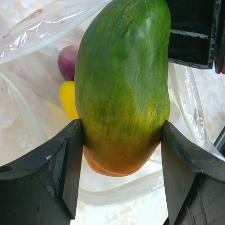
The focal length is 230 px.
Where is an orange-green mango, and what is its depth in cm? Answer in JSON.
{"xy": [122, 77], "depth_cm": 12.0}
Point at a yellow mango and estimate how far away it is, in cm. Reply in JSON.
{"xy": [67, 98], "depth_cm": 28.2}
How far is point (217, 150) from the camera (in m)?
0.395
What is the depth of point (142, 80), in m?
0.122
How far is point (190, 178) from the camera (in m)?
0.081
